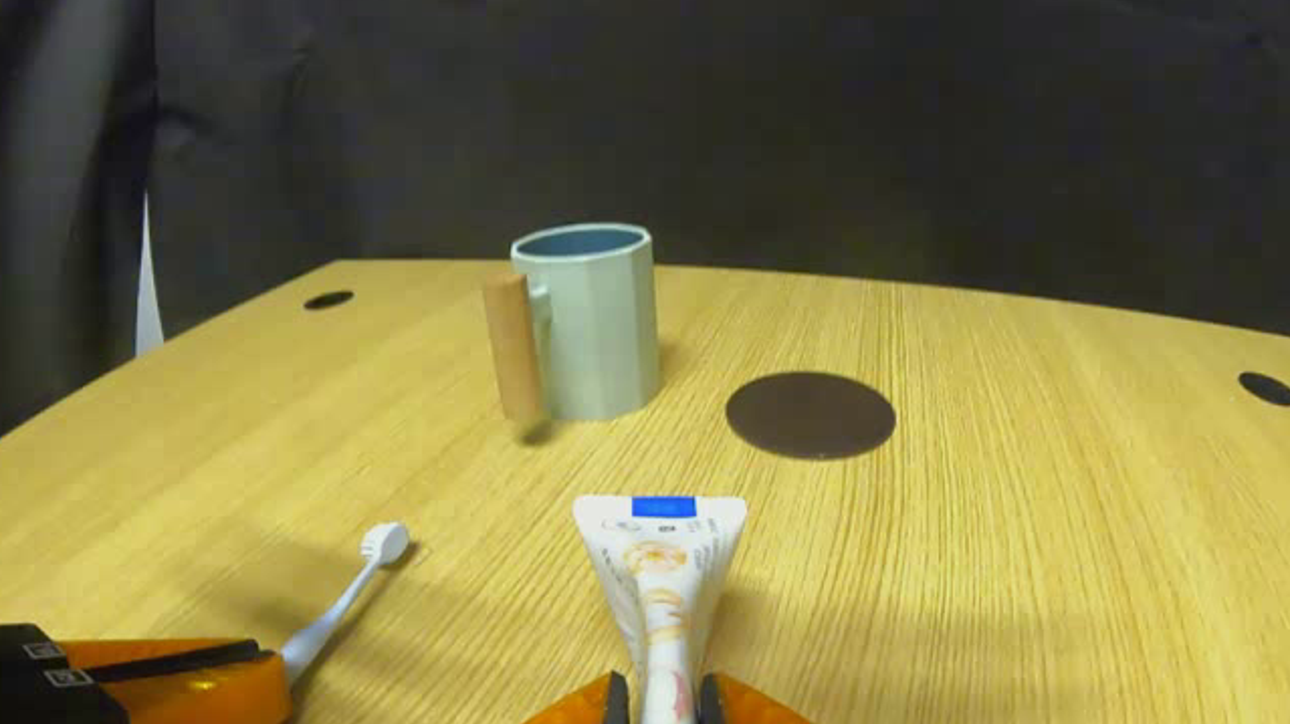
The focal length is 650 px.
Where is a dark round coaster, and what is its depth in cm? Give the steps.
Position in the image: (804, 414)
Edge pixels: (727, 415), (895, 415)
Size in the image = 895 − 727 = 168 px
Physical size ≈ 8.9 cm
Depth = focal length × physical size / size in the image = 650 × 8.9 / 168 = 34.4 cm
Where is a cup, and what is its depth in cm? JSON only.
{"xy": [572, 303], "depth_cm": 30.5}
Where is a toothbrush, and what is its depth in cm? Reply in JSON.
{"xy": [382, 545], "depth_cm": 24.0}
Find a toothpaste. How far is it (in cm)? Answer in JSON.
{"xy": [661, 541], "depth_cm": 17.1}
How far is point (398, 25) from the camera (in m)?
0.516
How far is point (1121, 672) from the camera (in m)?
0.162
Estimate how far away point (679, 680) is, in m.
0.129
